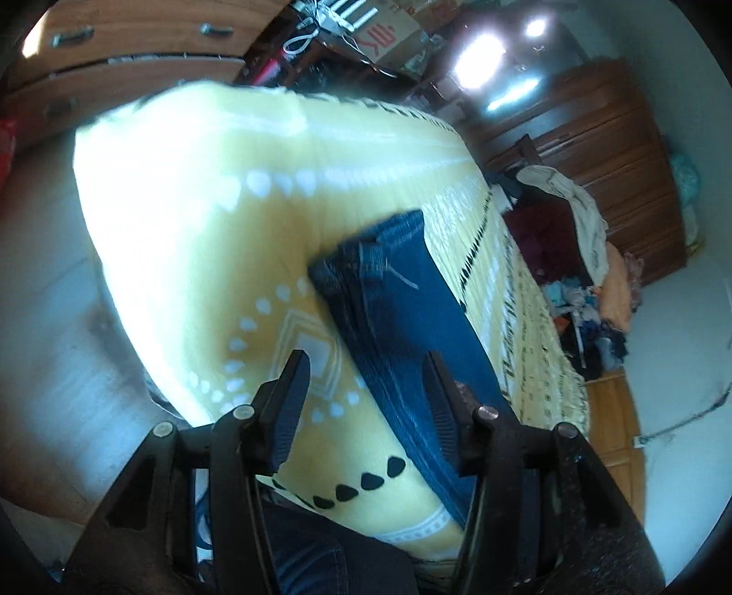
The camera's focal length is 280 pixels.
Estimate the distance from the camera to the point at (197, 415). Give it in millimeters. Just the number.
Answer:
98
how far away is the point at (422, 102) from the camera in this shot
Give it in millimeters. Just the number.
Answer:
1921
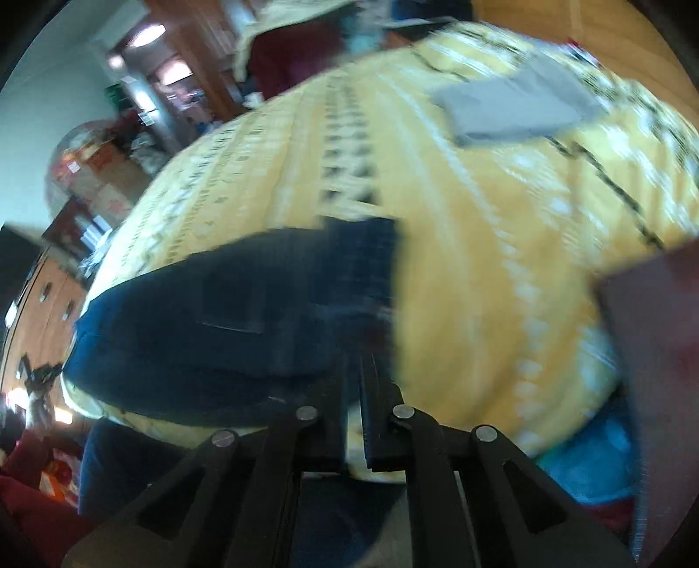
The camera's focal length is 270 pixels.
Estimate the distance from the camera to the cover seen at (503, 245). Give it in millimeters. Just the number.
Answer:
245
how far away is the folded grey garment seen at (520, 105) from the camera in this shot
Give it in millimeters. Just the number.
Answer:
340
